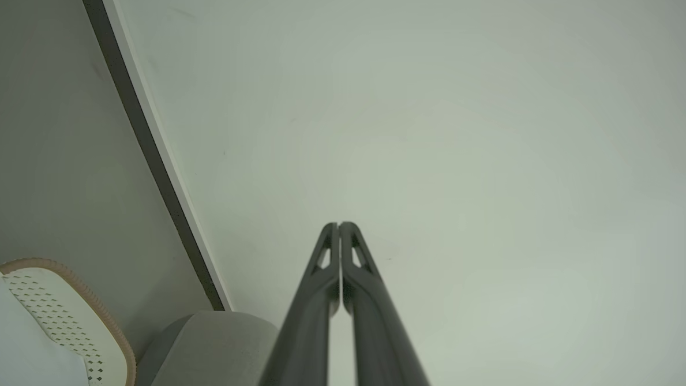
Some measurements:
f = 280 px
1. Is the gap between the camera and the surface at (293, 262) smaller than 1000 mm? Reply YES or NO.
YES
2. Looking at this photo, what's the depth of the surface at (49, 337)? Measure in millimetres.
Around 384 mm
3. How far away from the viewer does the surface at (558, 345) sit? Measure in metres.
Around 1.002 m
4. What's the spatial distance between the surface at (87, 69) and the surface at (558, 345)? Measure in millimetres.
Around 1605 mm
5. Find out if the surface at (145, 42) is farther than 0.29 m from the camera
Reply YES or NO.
YES
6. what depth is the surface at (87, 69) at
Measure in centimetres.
Around 52.7 cm
